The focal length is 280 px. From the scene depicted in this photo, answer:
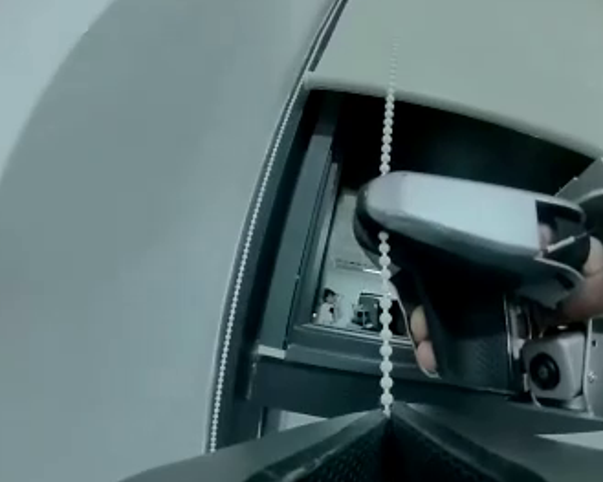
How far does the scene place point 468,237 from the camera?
91mm

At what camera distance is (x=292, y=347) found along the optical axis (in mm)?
324

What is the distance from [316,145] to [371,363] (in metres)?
0.293

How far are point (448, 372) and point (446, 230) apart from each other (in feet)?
0.253

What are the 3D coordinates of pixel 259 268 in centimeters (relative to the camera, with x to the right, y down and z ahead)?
(-5.0, 3.2, 33.1)

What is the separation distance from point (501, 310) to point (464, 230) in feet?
0.199

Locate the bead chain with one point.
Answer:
(387,270)

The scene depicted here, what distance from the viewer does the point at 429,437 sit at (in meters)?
0.063

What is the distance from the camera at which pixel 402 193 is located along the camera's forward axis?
100 mm

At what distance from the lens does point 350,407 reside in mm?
295

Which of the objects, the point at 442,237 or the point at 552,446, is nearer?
the point at 552,446

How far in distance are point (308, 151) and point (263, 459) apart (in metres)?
0.361

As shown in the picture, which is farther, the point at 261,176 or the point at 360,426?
the point at 261,176

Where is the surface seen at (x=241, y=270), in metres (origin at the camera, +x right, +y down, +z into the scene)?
(-0.069, 0.032, 0.319)

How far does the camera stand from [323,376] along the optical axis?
0.310 m

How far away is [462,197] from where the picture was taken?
9.7 centimetres

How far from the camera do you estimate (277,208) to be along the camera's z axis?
1.150ft
